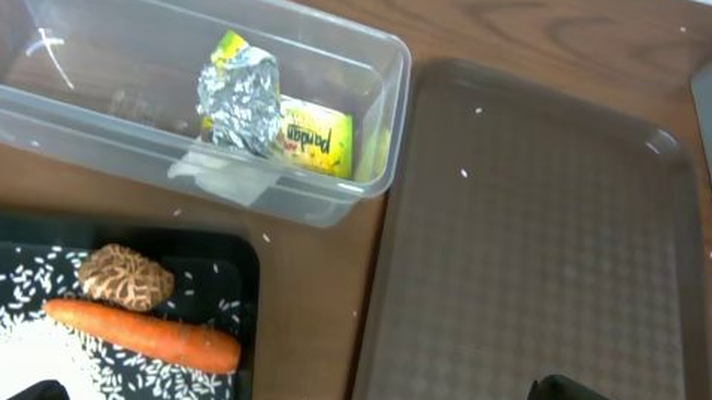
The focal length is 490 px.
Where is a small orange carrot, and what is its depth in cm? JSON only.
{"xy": [197, 348], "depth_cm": 32.2}
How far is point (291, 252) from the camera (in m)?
0.388
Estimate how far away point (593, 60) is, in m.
0.523
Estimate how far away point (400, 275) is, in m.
0.396
